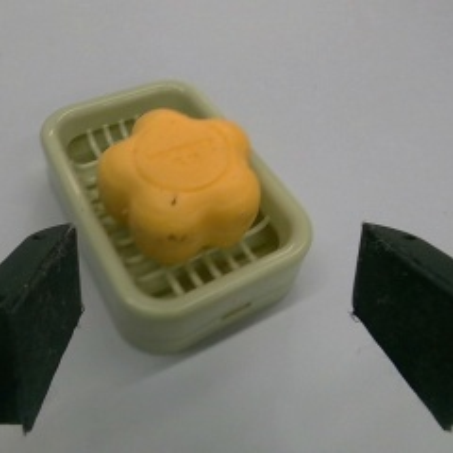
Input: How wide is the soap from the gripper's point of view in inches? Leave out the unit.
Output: 2.4
